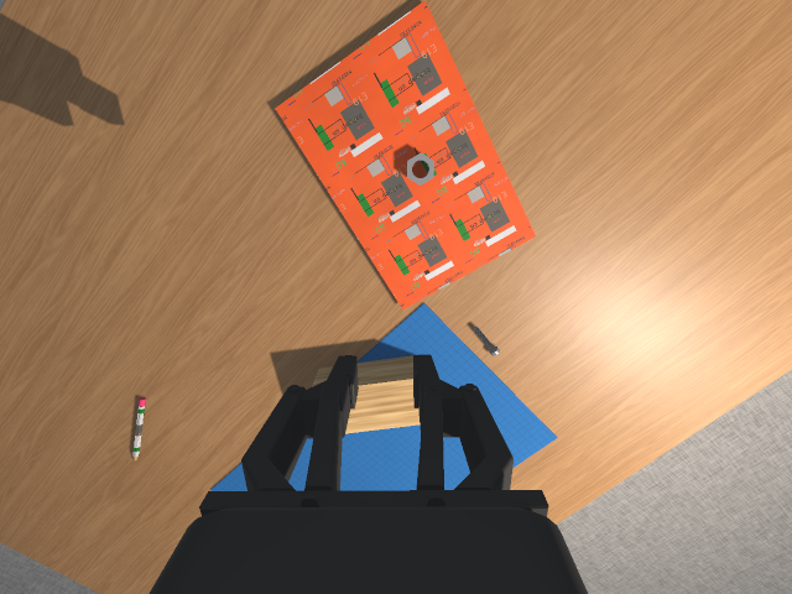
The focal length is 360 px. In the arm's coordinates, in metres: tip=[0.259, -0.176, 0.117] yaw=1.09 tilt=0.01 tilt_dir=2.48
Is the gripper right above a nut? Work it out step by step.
Nut: at (430, 172)
Where the gripper would land: (392, 265)
Gap right in the image ≈ 0.039 m
Gap up in the image ≈ 0.095 m
Image right, in the arm's axes = (cos(yaw), sin(yaw)) = (cos(1.09), sin(1.09)) = (0.462, 0.887)
Image up, in the arm's axes = (-sin(yaw), cos(yaw)) = (-0.887, 0.462)
Move = gap right × image right + gap up × image up = 0.039 × (0.462, 0.887) + 0.095 × (-0.887, 0.462) = (-0.066, 0.078) m
Target = tip + move = (0.259, -0.176) + (-0.066, 0.078) = (0.193, -0.098) m
Length of the move = √((-0.066)² + 0.078²) = 0.102 m
Lined up (within 0.02 m)? 0.102 ≥ 0.02, so no
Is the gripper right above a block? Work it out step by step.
Block: at (381, 395)
Where the gripper would land: (392, 265)
Gap right in the image ≈ -0.013 m
Gap up in the image ≈ -0.134 m
Image right, in the arm's axes = (cos(yaw), sin(yaw)) = (cos(1.09), sin(1.09)) = (0.462, 0.887)
Image up, in the arm's axes = (-sin(yaw), cos(yaw)) = (-0.887, 0.462)
Move = gap right × image right + gap up × image up = -0.013 × (0.462, 0.887) + (-0.134) × (-0.887, 0.462) = (0.113, -0.073) m
Target = tip + move = (0.259, -0.176) + (0.113, -0.073) = (0.372, -0.249) m
Length of the move = √(0.113² + (-0.073)²) = 0.135 m
Lined up (within 0.02 m)? 0.135 ≥ 0.02, so no
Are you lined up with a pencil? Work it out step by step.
Pencil: at (139, 427)
Where the gripper would land: (392, 265)
Gap right in the image ≈ -0.331 m
Gap up in the image ≈ -0.210 m
Image right, in the arm's axes = (cos(yaw), sin(yaw)) = (cos(1.09), sin(1.09)) = (0.462, 0.887)
Image up, in the arm's axes = (-sin(yaw), cos(yaw)) = (-0.887, 0.462)
Move = gap right × image right + gap up × image up = -0.331 × (0.462, 0.887) + (-0.210) × (-0.887, 0.462) = (0.033, -0.391) m
Target = tip + move = (0.259, -0.176) + (0.033, -0.391) = (0.292, -0.567) m
Length of the move = √(0.033² + (-0.391)²) = 0.392 m
Lined up (within 0.02 m)? 0.392 ≥ 0.02, so no
